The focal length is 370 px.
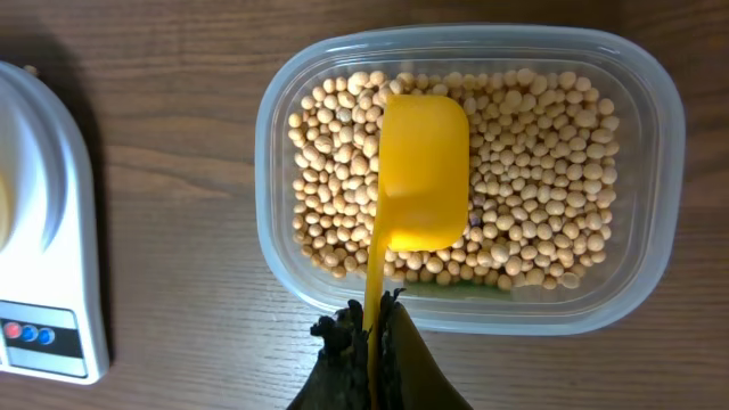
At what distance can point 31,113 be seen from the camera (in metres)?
0.217

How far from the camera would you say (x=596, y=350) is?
213 mm

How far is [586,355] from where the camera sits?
214 mm

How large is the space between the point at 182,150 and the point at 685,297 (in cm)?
30.9

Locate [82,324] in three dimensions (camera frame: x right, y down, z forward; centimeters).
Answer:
(-18.8, 8.2, 24.7)

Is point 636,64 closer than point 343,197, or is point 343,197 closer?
point 636,64

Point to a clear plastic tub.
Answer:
(649, 284)

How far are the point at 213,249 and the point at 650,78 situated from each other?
24.3 cm

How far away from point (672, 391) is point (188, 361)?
304 mm

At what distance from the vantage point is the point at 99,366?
0.847 ft

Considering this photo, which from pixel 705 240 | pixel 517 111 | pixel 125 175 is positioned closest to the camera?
pixel 517 111

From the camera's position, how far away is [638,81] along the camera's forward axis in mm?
130

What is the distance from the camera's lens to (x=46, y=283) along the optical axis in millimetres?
244

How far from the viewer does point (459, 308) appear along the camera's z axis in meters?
0.157

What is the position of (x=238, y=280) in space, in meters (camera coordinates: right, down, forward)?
(-0.081, 0.052, 0.245)

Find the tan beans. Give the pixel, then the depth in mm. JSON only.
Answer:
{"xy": [535, 216], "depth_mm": 159}

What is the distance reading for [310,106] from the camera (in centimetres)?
16.2

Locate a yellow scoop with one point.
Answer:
(424, 171)

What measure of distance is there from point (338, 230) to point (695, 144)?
191 mm

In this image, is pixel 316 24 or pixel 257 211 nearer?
pixel 257 211
